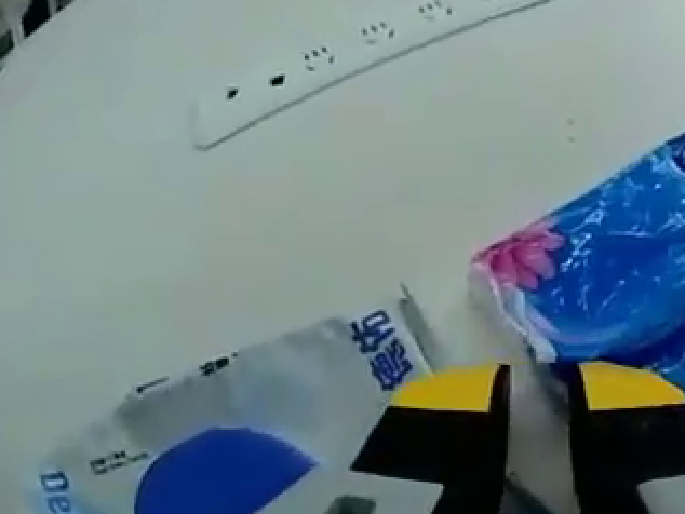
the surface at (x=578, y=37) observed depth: 218 mm.
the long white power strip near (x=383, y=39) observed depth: 265 mm.
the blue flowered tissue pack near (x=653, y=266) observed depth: 129 mm.
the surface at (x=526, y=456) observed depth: 134 mm.
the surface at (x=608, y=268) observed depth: 137 mm.
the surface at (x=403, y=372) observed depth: 148 mm.
